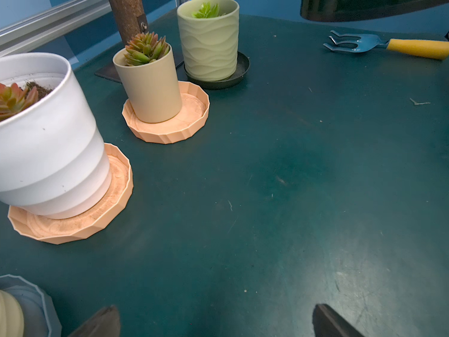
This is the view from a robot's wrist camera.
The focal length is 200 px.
what in-plane offset gets the end effector aligned with the wavy pot @ (209,36) in the wrist cam view
(Unit: millimetres)
left 12 and up 150

Still short of the wavy pot @ (209,36) after the jaws advance 100 mm straight ahead? True or false?
true

